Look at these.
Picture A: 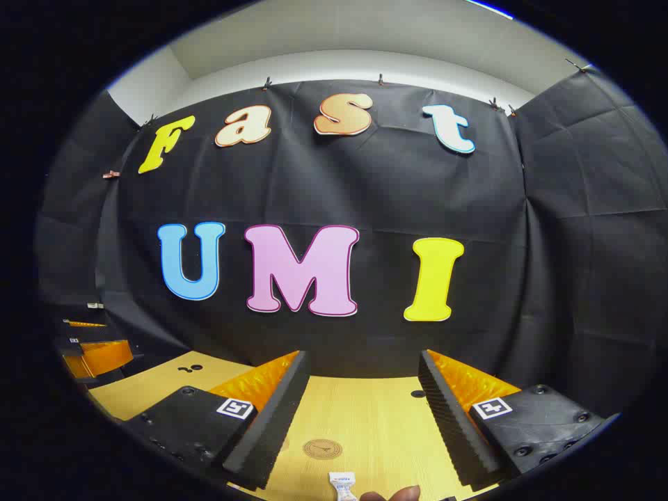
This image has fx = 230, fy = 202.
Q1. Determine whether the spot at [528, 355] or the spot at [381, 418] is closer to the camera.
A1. The spot at [381, 418].

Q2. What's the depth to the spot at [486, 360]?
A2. Around 0.594 m.

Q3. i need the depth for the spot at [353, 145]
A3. Around 0.665 m.

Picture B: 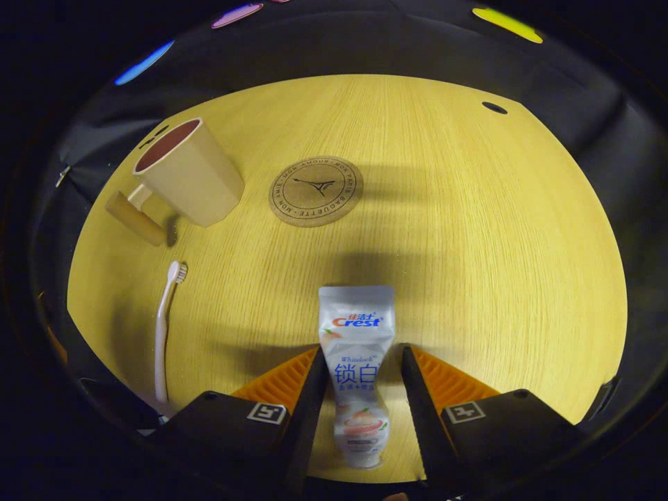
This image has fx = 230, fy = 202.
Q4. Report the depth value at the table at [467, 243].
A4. Around 0.162 m.

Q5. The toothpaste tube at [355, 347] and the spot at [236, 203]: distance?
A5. Around 0.182 m.

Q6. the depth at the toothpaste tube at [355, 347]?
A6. Around 0.119 m.

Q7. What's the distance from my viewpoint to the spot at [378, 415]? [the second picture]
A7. Around 0.100 m.

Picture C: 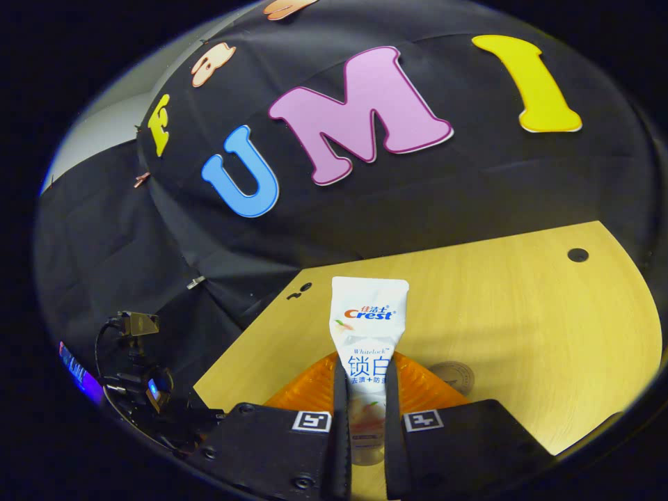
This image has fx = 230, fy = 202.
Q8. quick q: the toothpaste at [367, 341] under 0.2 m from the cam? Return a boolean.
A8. True

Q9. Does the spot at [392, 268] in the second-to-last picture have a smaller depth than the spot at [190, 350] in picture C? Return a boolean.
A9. True

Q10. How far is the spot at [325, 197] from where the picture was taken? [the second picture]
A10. Around 0.194 m.

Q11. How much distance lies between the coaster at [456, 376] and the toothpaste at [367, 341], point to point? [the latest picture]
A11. Around 0.252 m.

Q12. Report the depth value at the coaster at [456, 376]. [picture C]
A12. Around 0.241 m.

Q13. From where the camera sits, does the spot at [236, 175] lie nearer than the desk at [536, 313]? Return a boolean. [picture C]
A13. False

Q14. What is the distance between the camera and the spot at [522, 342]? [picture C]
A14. Around 0.218 m.

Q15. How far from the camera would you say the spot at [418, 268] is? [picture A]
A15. Around 0.634 m.

